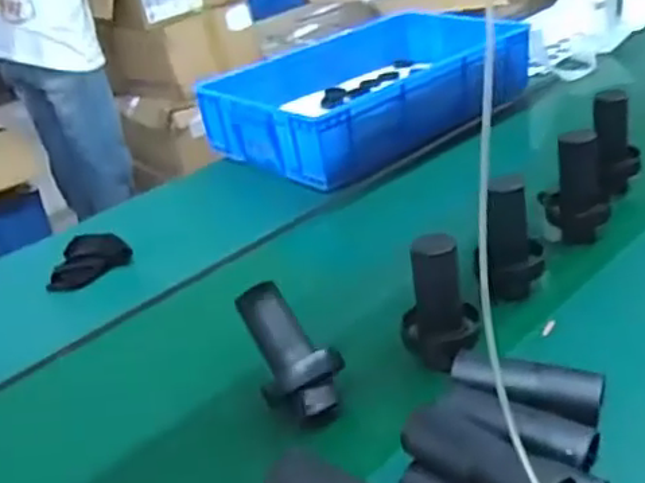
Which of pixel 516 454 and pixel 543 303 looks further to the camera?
pixel 543 303

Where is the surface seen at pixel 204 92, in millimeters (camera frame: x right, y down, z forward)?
(-231, -295, 1547)

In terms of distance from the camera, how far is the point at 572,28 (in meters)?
2.042

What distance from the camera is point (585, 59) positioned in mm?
1769

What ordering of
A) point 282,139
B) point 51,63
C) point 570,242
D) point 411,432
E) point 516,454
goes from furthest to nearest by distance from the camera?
1. point 51,63
2. point 282,139
3. point 570,242
4. point 411,432
5. point 516,454

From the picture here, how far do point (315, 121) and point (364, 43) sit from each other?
2.035ft

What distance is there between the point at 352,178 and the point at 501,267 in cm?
46.6

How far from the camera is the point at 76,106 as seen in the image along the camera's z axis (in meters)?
2.526

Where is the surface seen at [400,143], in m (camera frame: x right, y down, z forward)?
(0.156, -0.193, 1.493)

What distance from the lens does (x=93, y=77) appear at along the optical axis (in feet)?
8.275

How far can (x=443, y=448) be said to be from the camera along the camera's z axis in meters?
0.658

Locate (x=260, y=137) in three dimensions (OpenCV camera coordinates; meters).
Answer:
(-0.117, -0.201, 1.504)

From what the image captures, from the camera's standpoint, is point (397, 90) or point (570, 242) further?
point (397, 90)

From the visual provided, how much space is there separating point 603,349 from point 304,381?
14.61 inches

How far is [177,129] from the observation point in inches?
104.29

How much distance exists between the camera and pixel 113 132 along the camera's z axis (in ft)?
8.712

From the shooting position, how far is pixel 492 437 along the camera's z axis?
624 millimetres

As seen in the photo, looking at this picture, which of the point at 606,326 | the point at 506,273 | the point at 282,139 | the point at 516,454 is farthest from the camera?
the point at 282,139

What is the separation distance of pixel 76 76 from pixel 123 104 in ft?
0.581

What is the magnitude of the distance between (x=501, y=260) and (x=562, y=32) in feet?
4.173

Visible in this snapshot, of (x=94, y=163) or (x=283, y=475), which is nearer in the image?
(x=283, y=475)

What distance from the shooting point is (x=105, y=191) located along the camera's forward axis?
2745 mm

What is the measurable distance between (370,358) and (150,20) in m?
1.839
